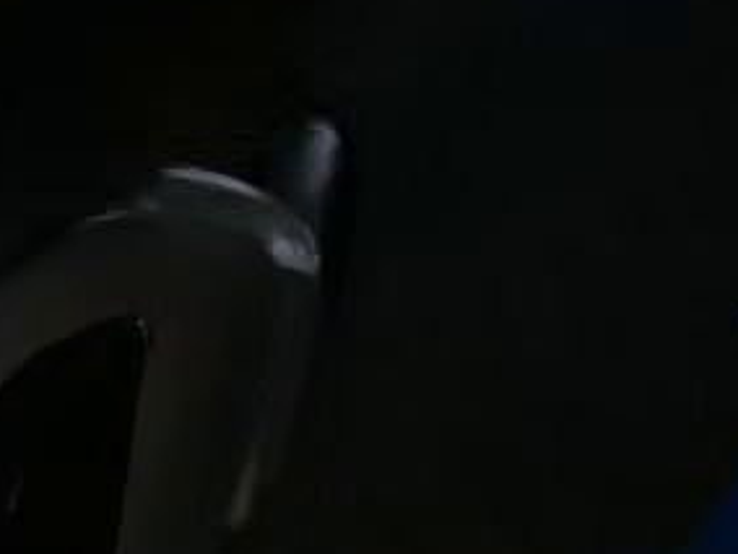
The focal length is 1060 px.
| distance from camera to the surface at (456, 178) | 614 mm |
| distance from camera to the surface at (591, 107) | 607 mm |
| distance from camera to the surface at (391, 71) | 601 mm |
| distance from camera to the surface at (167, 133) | 608 mm |
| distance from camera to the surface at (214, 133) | 608 mm |
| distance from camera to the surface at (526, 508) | 650 mm |
